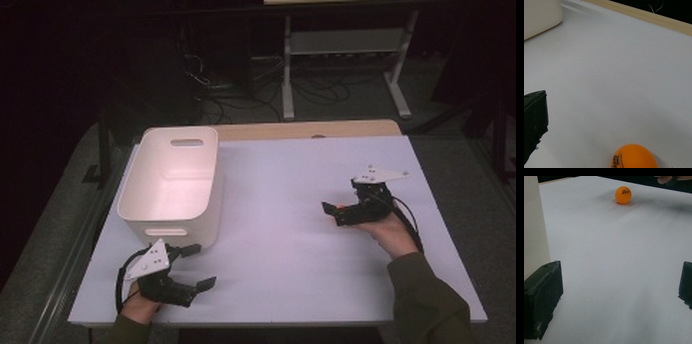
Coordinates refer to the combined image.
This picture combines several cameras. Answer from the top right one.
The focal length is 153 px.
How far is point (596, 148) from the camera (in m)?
0.159
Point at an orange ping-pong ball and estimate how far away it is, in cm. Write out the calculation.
Location: (633, 156)
Edge pixels: (613, 156), (653, 156)
Span in pixels = 653 − 613 = 40 px
Physical span ≈ 3.2 cm
Depth = focal length × physical span / span in pixels = 153 × 3.2 / 40 = 12.2 cm
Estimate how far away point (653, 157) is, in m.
0.125
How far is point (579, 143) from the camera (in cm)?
16.4
